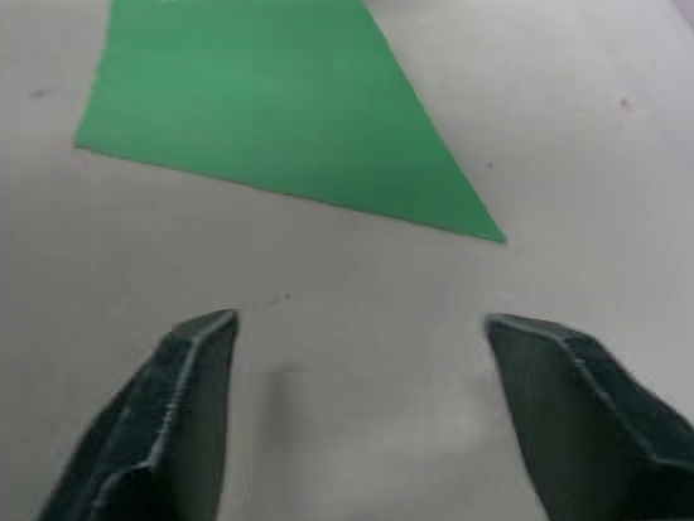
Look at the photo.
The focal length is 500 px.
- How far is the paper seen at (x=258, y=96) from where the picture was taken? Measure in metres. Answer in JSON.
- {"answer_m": 0.162}
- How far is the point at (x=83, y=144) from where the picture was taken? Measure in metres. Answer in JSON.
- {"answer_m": 0.144}
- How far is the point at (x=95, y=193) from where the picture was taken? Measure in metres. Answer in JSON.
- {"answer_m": 0.138}
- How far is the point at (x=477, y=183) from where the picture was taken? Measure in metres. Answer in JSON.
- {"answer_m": 0.163}
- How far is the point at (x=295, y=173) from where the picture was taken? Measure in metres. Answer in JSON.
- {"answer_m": 0.152}
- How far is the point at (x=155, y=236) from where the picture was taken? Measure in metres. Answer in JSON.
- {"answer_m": 0.136}
